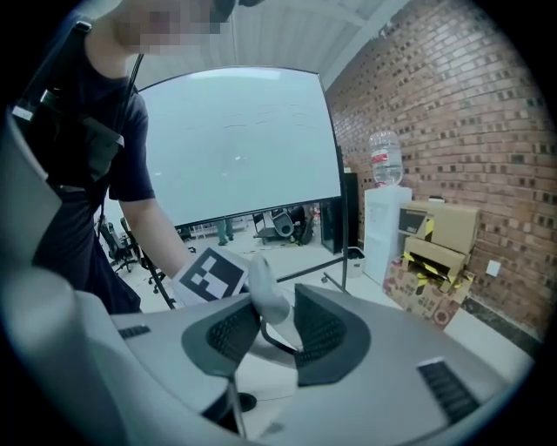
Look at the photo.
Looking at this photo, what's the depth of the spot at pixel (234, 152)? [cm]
57 centimeters
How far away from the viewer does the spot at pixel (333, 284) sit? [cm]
108 centimeters
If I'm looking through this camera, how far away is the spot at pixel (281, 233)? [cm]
218 centimeters
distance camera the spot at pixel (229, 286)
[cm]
12 centimeters
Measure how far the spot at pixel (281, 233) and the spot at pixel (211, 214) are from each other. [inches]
65 inches
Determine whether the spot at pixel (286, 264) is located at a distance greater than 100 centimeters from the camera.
yes
